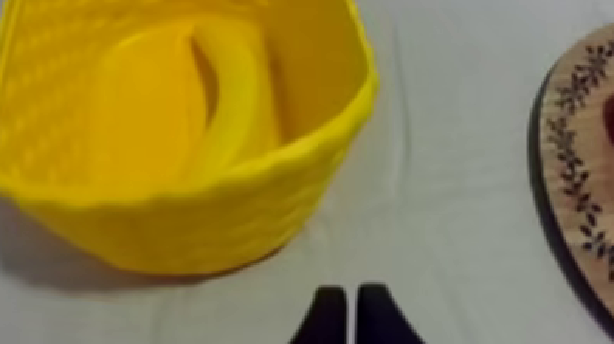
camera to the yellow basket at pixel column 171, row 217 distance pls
25 cm

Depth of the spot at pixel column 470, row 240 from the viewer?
36 cm

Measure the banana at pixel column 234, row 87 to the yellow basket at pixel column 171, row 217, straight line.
16 cm

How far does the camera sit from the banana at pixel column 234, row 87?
40 cm

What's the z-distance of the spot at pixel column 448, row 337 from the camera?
32 cm

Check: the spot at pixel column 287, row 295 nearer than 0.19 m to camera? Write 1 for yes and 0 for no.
0

